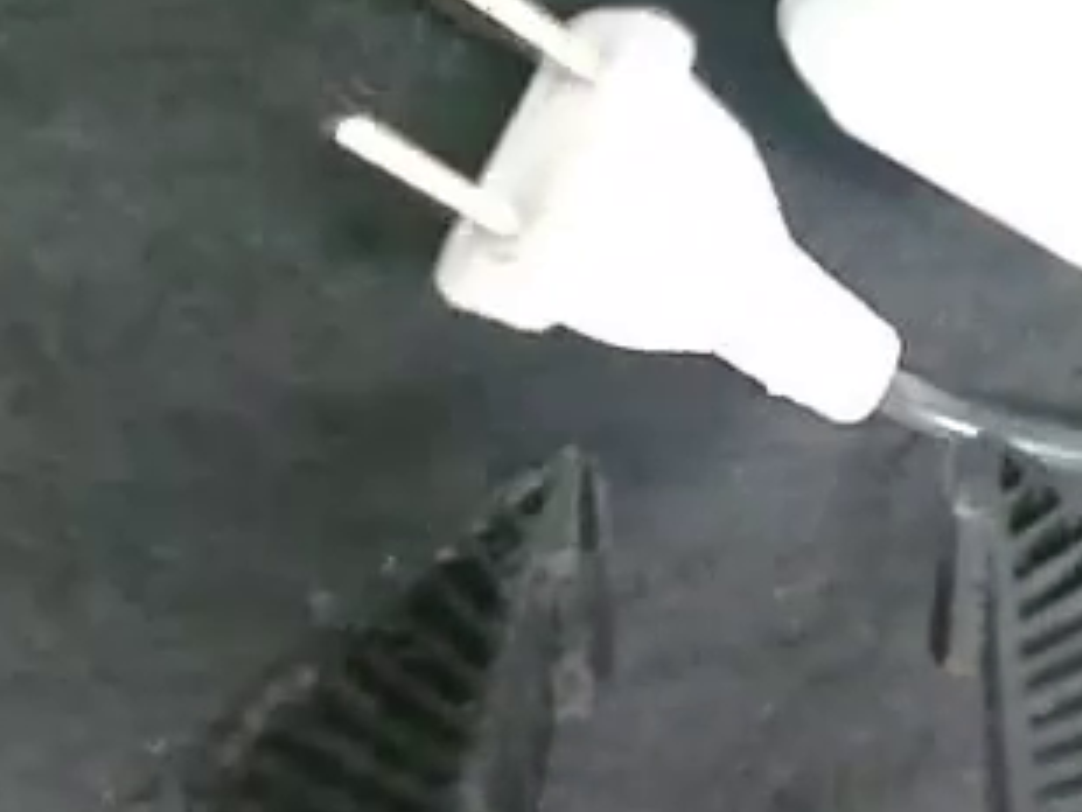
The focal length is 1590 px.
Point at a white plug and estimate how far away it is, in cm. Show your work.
Location: (621, 215)
Edges: (588, 335), (681, 26)
Size in pixels = √((681 - 588)² + (335 - 26)²) = 323 px
Actual size ≈ 2.4 cm
Distance = focal length × actual size / size in pixels = 1590 × 2.4 / 323 = 11.8 cm
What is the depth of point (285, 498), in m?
0.134
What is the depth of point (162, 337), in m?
0.124
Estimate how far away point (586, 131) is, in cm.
11.2
